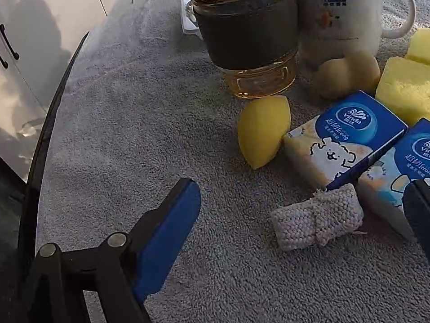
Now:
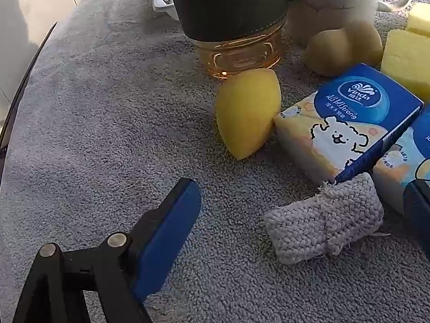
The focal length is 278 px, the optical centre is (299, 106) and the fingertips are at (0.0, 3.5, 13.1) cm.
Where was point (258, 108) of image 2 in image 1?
[271, 128]
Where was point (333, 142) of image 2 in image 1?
[327, 158]
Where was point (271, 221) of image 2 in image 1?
[275, 217]
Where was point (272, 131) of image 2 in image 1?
[281, 147]
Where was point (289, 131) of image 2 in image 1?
[293, 148]
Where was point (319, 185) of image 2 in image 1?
[314, 191]
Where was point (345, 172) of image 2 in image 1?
[334, 183]
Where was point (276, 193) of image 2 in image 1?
[283, 196]
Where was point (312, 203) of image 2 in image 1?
[307, 205]
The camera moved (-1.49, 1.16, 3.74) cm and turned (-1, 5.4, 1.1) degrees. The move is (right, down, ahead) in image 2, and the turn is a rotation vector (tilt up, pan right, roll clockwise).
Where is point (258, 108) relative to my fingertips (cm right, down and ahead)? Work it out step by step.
Match in image 1: (271, 128)
Lens distortion: small
Corrected for the turn = (271, 128) rotated by (1, -5.4, -1.1) degrees = (245, 124)
Shift in y = 124 − 108 = 16 px
Pixels from centre = 124 − 106 = 18 px
Depth = (focal length × move down − pixels from centre × move ahead) / shift = (278 × 1.16 − 18 × 3.74) / 16 = (322.48 − 67.32) / 16 = 255.16 / 16 = 15.9 cm
Right of the camera = (x − centre x) × depth / focal length = (258 − 299) × 15.9 / 278 = -2.3 cm
Down from the camera = (y − centre y) × depth / focal length = (108 − 106) × 15.9 / 278 = 0.1 cm
From the fingertips = (right, down, depth) − fingertips = (-2.3, 0.1, 15.9) − (0.0, 3.5, 13.1) = (-2.3, -3.4, 2.8) cm
Would the fingertips close on that exact spot? no
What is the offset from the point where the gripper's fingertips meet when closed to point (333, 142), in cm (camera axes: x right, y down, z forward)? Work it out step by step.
Match in image 1: (327, 158)
Lens distortion: small
Corrected for the turn = (327, 158) rotated by (1, -5.4, -1.1) degrees = (302, 152)
Shift in x = 302 − 333 = -31 px
Pixels from centre = 302 − 299 = 3 px
Depth = (focal length × move right − pixels from centre × move ahead) / shift = (278 × (-1.49) − 3 × 3.74) / (-31) = (-414.22 − 11.22) / (-31) = -425.44 / (-31) = 13.7 cm
Right of the camera = (x − centre x) × depth / focal length = (333 − 299) × 13.7 / 278 = 1.7 cm
Down from the camera = (y − centre y) × depth / focal length = (142 − 106) × 13.7 / 278 = 1.8 cm
From the fingertips = (right, down, depth) − fingertips = (1.7, 1.8, 13.7) − (0.0, 3.5, 13.1) = (1.7, -1.7, 0.6) cm
Would the fingertips close on that exact spot? maybe
